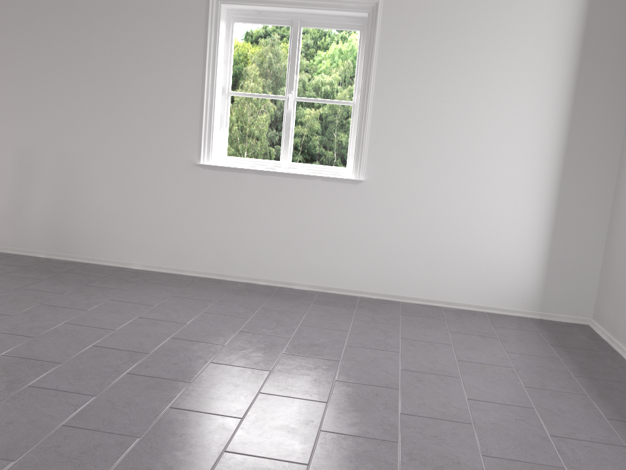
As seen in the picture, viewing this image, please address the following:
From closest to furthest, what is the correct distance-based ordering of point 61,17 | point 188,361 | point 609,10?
point 188,361 < point 609,10 < point 61,17

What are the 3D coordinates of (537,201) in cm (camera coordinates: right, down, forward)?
(156, -23, 401)

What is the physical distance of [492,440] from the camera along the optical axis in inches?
89.1

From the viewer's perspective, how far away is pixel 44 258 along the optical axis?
4613 millimetres

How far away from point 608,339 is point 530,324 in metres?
0.48

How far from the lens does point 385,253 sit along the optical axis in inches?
166

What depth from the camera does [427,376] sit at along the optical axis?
2.86m

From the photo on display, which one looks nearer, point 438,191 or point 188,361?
point 188,361

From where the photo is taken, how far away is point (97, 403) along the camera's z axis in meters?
2.29

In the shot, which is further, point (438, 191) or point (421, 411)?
point (438, 191)

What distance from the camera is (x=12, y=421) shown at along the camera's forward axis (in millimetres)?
2096

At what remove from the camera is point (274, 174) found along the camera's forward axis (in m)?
4.26

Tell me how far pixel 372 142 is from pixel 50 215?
257 centimetres

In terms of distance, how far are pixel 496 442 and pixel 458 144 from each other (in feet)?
7.59

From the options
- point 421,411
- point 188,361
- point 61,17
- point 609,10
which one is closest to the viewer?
point 421,411

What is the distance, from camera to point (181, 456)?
196 cm

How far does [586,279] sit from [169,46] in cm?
341

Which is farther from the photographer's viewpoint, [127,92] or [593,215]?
[127,92]

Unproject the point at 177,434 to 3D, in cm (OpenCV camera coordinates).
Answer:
(-49, 72, 210)

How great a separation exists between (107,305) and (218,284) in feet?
3.02

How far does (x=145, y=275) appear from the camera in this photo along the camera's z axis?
14.3ft

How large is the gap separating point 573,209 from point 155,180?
303cm

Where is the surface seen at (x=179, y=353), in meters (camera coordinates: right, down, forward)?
(-0.66, 0.59, 2.88)
